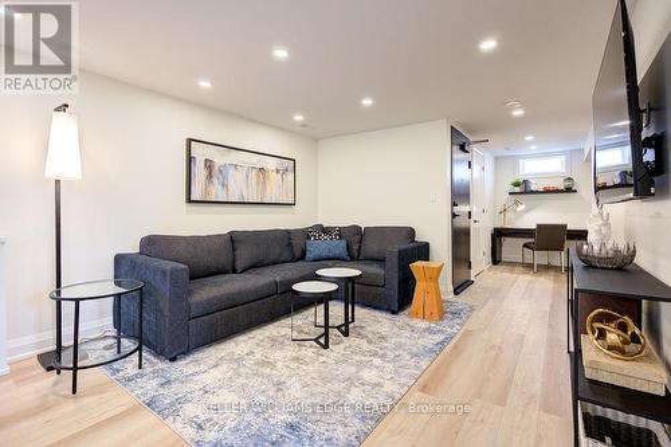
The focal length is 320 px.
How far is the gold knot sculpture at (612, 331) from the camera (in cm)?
134.9
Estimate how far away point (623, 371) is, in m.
1.224
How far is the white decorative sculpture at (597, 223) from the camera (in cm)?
189.8
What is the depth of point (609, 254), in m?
1.680
